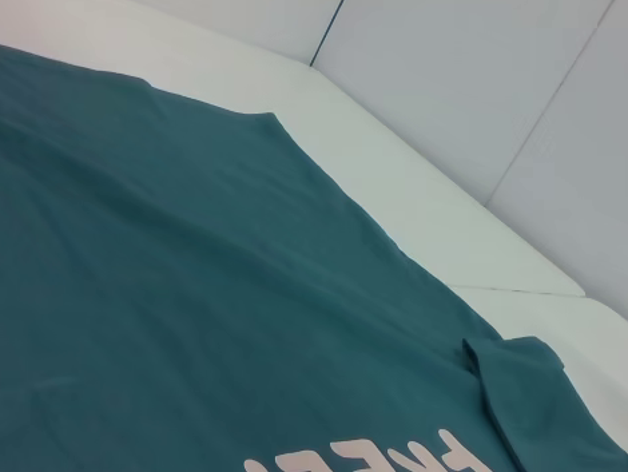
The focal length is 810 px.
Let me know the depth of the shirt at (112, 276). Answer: Roughly 0.443 m from the viewpoint.
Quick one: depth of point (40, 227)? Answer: Estimated at 0.450 m.
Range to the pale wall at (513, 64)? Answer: I'd estimate 1.040 m.
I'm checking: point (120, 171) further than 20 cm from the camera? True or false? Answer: True.
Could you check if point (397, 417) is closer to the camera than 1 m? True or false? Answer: True.
